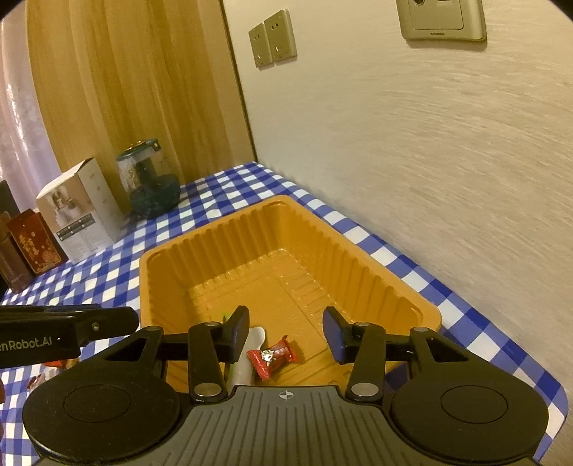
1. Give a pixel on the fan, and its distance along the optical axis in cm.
not in frame
2. Does this frame include the orange plastic tray? Return a boolean.
true
